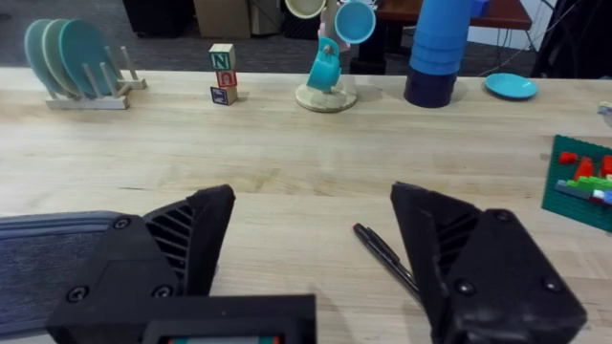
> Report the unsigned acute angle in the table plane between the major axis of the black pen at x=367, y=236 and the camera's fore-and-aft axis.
31°.
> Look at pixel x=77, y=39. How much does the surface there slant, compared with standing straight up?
13°.
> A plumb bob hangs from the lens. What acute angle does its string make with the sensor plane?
41°.
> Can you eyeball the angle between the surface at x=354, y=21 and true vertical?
4°.
